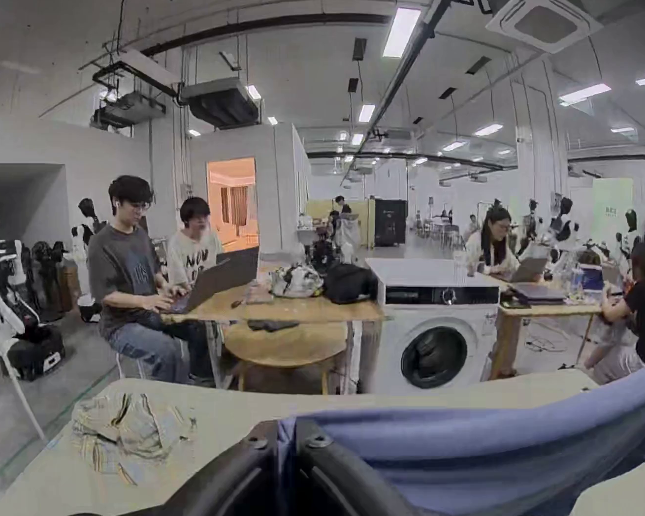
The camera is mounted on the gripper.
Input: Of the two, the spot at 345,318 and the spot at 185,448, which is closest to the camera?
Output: The spot at 185,448, I think.
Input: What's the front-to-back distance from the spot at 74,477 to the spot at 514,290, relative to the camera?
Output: The spot at 514,290 is 3.1 feet farther back.
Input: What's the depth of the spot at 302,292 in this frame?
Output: That's 4.2 feet.
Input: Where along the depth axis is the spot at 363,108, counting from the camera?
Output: It's about 19.2 feet away.
